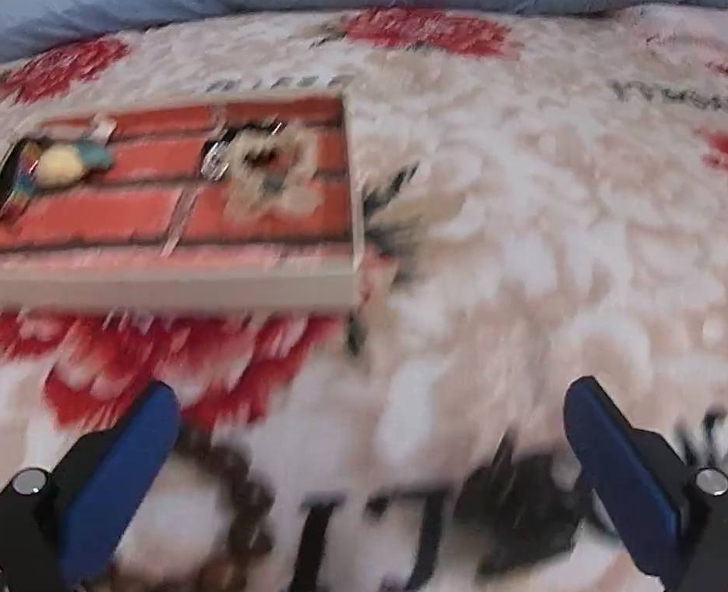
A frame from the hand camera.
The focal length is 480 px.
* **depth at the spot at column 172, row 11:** 66.8cm.
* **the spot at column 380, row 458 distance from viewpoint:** 20.5cm.
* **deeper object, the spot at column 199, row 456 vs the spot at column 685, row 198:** The spot at column 685, row 198.
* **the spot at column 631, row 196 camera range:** 32.7cm.
